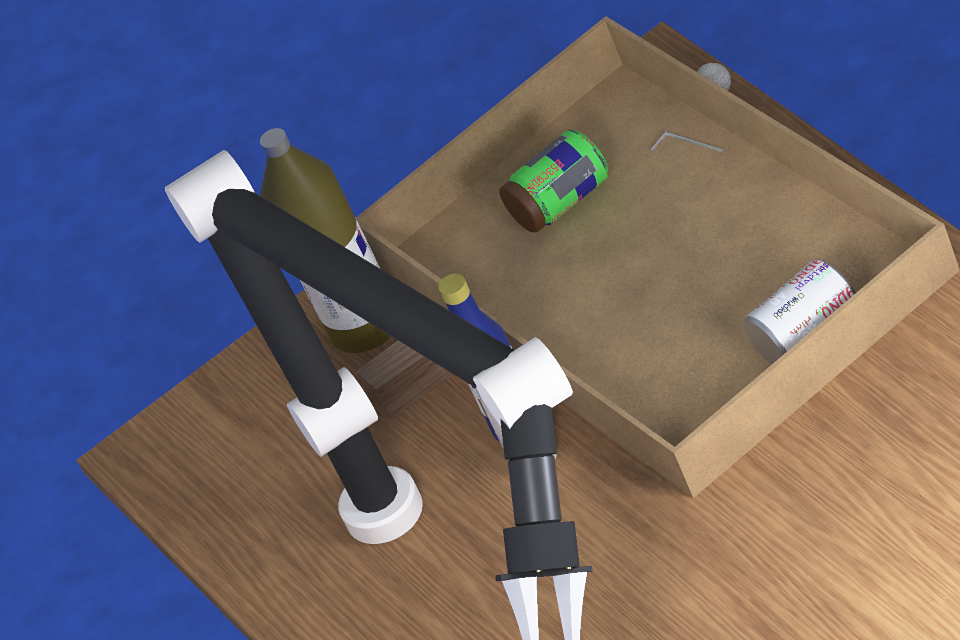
The hex key @ column 685, row 139 lies at roughly 4.75 meters from the camera.
The can @ column 796, row 309 appears at a camera distance of 4.41 meters.
The surface at column 735, row 461 appears at a camera distance of 4.39 meters.
Looking at the surface at column 427, row 147 and the block @ column 400, row 378, the camera sits closer to the block @ column 400, row 378.
